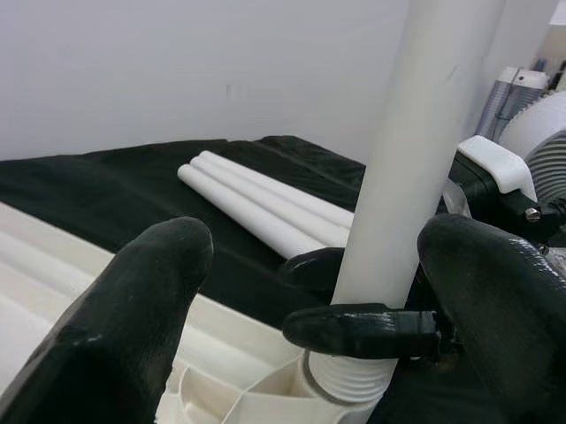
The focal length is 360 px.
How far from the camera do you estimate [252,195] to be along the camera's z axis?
47.4cm

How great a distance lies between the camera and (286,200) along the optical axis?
0.468 meters

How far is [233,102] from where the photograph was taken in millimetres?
689

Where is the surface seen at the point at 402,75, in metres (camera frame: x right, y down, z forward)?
(0.046, -0.057, 0.147)

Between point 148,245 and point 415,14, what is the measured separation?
13.5cm

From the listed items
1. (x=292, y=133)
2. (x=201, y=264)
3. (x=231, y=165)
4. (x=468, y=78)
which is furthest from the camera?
(x=292, y=133)

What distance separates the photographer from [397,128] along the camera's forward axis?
0.496 feet

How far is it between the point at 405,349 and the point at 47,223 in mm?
383

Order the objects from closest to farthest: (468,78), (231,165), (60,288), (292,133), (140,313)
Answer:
1. (140,313)
2. (468,78)
3. (60,288)
4. (231,165)
5. (292,133)

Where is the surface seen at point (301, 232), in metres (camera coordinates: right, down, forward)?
(0.012, 0.024, 0.412)

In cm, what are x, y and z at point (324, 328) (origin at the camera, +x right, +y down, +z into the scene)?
(1.5, 5.2, 16.0)

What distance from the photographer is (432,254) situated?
94 mm

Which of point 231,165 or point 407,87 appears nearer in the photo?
point 407,87

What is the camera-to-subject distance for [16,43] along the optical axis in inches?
16.11

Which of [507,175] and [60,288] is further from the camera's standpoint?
[60,288]

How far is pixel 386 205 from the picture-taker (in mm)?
158

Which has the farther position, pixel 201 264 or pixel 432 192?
pixel 432 192

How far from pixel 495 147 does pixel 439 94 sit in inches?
2.44

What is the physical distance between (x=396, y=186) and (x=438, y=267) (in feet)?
0.229

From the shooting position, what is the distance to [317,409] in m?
0.186

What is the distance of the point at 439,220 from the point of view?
99mm

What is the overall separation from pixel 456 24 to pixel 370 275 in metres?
0.110

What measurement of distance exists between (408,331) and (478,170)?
85mm
